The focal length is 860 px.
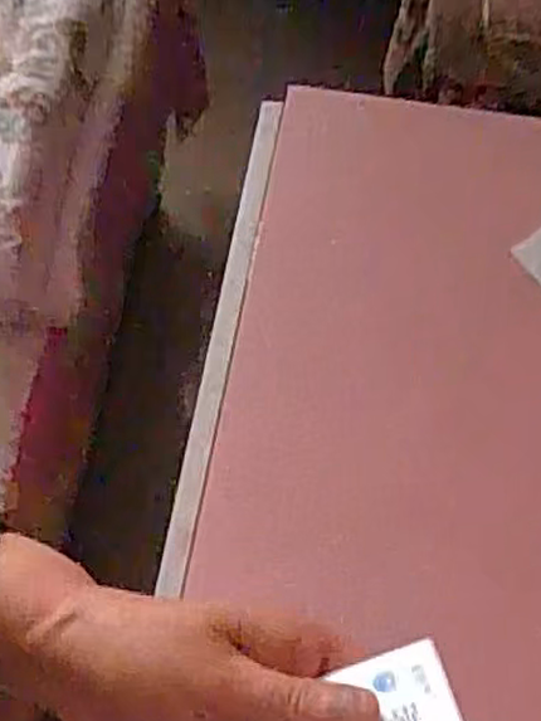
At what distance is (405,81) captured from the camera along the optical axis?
2.959ft

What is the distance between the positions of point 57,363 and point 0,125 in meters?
0.230

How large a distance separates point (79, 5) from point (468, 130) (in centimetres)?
45.7

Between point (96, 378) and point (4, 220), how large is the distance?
20.3 centimetres

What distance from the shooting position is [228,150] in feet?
4.226

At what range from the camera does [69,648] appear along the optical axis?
0.893 ft

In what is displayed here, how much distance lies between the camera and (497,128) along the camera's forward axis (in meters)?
0.758

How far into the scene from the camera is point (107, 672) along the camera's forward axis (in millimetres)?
269

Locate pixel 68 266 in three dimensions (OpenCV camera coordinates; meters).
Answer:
(-0.192, -0.082, 0.846)

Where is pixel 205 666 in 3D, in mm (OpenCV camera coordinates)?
(-21, 100, 268)

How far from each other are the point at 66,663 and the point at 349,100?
58.2 centimetres

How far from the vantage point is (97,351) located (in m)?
0.927

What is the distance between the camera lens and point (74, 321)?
89.7cm

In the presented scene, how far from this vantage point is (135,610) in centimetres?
28.5

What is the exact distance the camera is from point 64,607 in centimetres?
28.4

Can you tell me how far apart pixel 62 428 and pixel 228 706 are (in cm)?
74.8

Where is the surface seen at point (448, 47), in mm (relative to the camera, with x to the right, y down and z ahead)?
(155, -265, 872)
